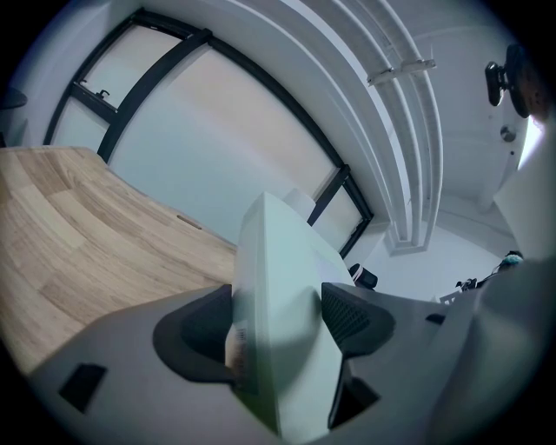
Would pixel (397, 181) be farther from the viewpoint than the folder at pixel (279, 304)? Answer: yes
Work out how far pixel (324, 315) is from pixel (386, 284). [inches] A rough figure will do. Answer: ~102in
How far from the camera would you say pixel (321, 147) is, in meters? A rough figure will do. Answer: It's 1.03m away.
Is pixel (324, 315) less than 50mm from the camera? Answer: no
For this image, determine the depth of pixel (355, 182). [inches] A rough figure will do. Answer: The depth is 49in.
